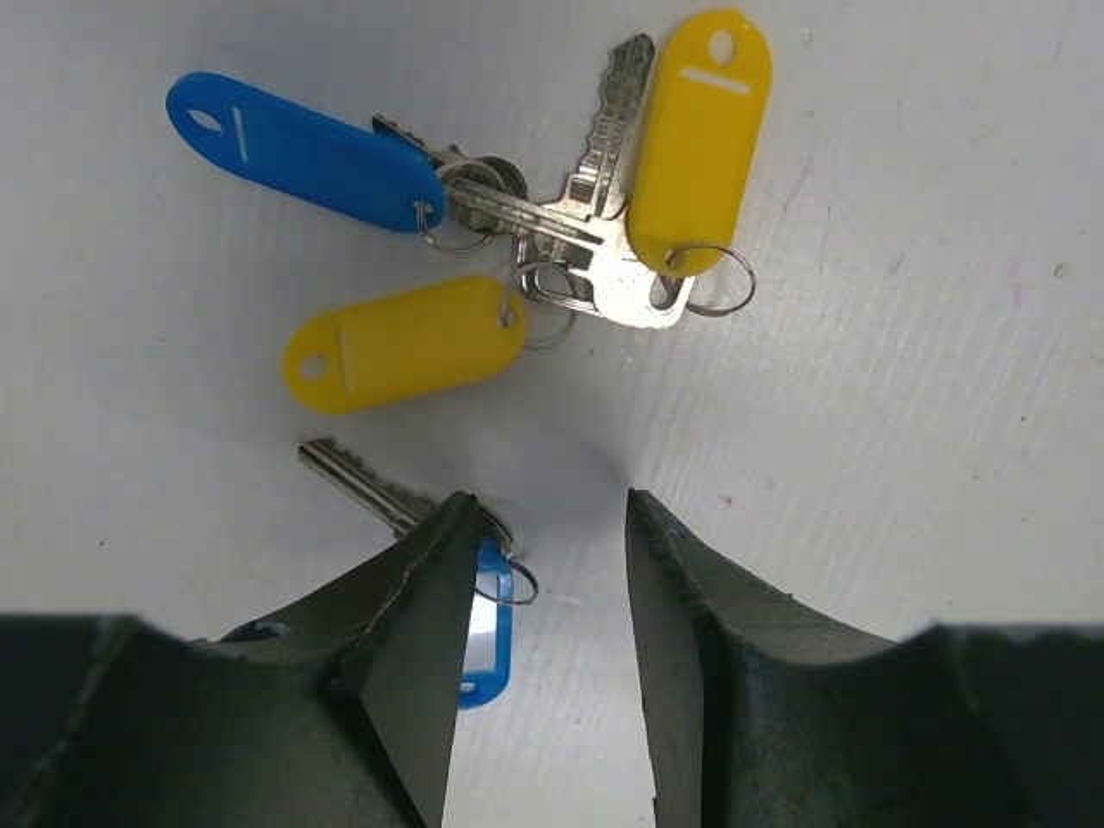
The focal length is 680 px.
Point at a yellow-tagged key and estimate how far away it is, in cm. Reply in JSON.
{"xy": [411, 344], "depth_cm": 13.2}
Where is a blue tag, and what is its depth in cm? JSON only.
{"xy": [370, 176], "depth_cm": 11.8}
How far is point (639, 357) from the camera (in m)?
0.146
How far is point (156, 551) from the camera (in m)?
0.150
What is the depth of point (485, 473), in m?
0.151
